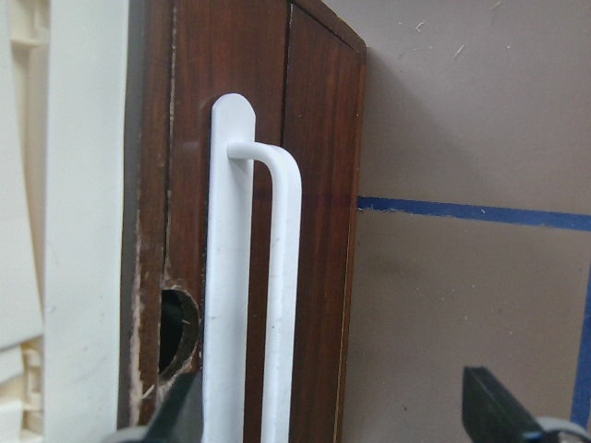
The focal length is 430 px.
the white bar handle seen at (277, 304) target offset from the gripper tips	Left 2.0 cm, up 2.2 cm, forward 2.0 cm
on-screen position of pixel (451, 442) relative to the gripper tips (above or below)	Below
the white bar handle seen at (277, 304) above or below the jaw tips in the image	Above
